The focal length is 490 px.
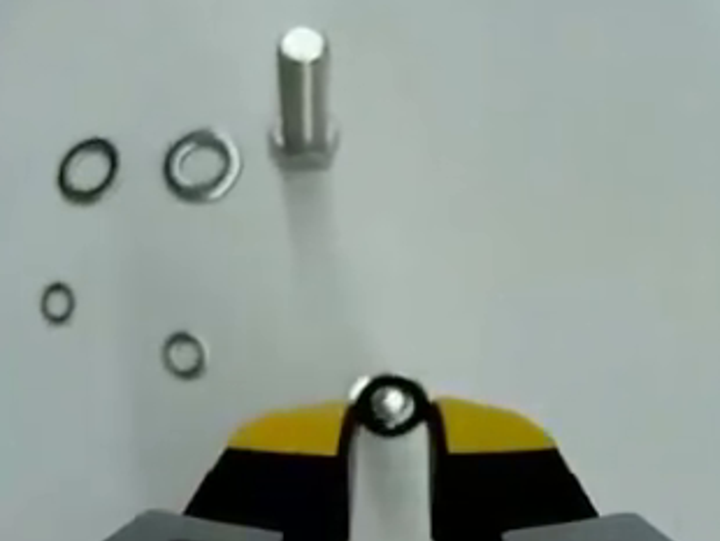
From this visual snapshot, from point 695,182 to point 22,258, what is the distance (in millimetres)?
358

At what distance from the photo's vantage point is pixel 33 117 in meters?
0.214

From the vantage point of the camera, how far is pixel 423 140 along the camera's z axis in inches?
8.94

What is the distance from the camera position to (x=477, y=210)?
0.714ft

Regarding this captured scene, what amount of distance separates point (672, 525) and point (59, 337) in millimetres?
288

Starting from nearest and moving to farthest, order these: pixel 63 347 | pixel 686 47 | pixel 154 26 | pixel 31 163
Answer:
pixel 63 347, pixel 31 163, pixel 154 26, pixel 686 47

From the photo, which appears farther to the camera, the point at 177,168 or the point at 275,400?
the point at 177,168

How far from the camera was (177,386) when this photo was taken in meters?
0.184

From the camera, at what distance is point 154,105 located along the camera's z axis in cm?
22.2

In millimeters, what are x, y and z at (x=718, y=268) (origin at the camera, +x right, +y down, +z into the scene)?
(196, 7, 220)

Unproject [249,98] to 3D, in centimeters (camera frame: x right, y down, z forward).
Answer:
(-5.5, -8.3, 22.7)

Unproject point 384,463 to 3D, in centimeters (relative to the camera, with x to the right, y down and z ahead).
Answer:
(0.9, 7.6, 18.2)

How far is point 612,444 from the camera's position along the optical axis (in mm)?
189

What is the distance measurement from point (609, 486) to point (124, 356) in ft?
0.694

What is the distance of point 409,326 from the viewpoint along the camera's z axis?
200 mm

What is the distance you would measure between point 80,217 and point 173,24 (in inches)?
4.84

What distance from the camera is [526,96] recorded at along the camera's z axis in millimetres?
242

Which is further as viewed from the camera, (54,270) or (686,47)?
(686,47)

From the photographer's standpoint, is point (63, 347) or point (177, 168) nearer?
point (63, 347)

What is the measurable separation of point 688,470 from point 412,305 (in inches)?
6.34

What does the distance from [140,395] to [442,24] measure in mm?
245

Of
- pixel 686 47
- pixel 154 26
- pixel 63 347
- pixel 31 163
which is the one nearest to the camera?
pixel 63 347

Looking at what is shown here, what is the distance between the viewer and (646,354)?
20.2 centimetres
